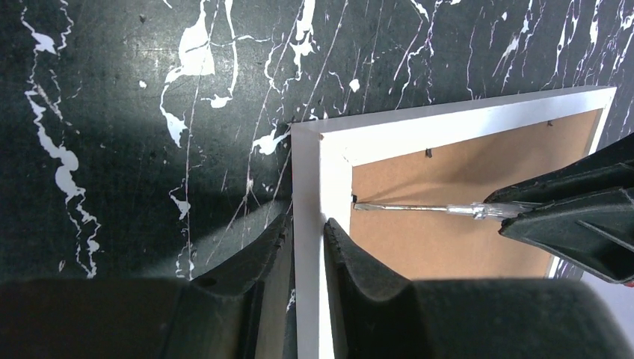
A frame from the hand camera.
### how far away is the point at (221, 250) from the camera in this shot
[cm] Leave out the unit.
15.4

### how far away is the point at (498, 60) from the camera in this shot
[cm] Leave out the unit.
23.0

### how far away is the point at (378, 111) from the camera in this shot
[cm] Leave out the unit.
18.2

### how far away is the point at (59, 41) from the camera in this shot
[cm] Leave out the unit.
9.9

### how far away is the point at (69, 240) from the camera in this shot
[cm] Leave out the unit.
11.8

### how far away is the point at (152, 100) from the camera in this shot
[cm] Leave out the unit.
11.8

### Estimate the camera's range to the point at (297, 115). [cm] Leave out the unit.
15.4

